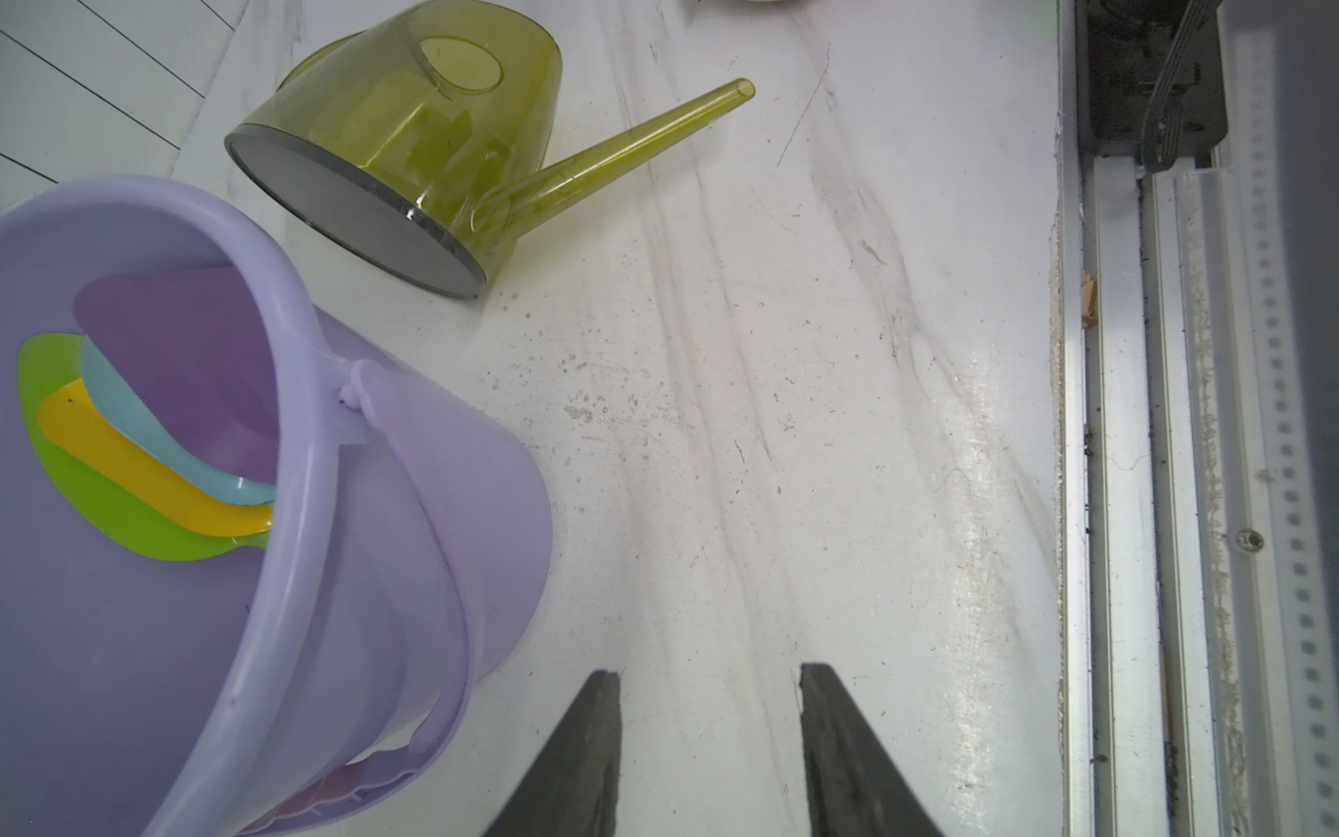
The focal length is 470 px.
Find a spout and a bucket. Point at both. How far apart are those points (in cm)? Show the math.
Spout: at (523, 204), depth ~ 25.6 cm
Bucket: at (239, 742), depth ~ 9.9 cm
Gap in the image plane ~ 17.4 cm
Depth gap = 25.6 - 9.9 = 15.7 cm
Distance = sqrt(gap in the image plane**2 + depth gap**2) = sqrt(17.4**2 + 15.7**2) = 23.4 cm
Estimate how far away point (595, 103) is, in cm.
33.7
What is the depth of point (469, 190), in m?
0.238
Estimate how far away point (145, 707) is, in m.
0.191
